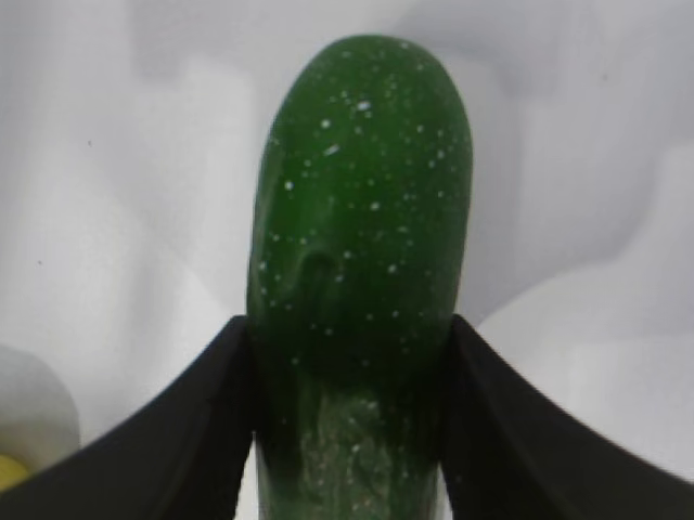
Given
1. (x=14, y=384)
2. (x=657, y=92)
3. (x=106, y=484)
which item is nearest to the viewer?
(x=106, y=484)

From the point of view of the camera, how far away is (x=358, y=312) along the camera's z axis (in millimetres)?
87

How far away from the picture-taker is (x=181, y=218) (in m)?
0.134

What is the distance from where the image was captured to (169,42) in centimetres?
12.2

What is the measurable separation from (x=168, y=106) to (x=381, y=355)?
0.259 feet

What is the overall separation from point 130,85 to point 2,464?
113mm

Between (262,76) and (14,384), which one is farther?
(14,384)

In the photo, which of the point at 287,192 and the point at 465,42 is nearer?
the point at 287,192

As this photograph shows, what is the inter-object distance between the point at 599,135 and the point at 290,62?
70 mm

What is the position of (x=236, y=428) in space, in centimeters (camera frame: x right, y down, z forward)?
(-2.0, 3.3, 9.5)

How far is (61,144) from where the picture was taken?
0.132m

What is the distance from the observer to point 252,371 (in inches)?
4.08

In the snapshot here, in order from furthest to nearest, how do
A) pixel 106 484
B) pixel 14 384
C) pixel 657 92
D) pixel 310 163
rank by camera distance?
pixel 14 384 > pixel 657 92 > pixel 310 163 > pixel 106 484

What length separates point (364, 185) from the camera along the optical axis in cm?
8.4

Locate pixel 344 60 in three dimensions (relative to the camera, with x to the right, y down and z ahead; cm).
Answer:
(-0.1, -3.0, 8.9)

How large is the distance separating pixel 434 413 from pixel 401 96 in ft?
0.194

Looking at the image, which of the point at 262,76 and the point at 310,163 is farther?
the point at 262,76

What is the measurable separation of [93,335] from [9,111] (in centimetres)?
6.1

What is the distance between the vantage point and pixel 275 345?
9.4 centimetres

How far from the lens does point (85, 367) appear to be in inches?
5.92

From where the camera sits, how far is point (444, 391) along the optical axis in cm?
10.6

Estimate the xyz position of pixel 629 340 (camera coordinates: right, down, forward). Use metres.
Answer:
(0.067, 0.024, 0.129)

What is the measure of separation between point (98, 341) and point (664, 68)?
0.502 ft
